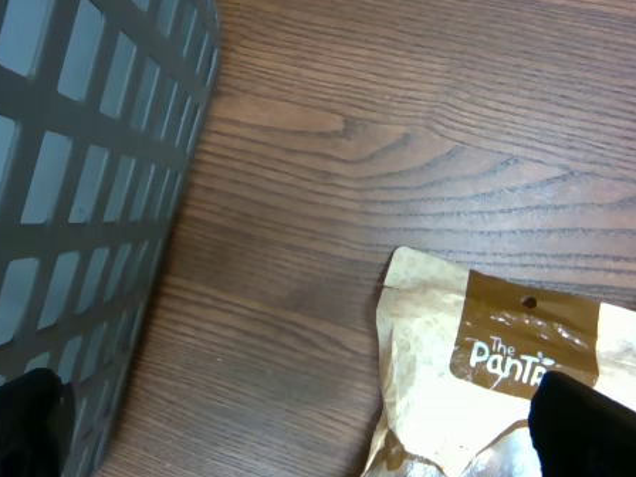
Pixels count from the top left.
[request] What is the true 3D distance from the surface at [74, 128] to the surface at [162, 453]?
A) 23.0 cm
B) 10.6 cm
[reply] A
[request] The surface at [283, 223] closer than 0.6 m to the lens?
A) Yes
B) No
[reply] A
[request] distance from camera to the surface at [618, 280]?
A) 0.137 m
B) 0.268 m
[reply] B
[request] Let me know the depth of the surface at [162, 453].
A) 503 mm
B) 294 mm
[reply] B
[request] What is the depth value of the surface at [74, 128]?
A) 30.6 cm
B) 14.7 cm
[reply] B
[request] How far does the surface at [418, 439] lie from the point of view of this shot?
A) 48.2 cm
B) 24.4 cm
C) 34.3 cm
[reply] B
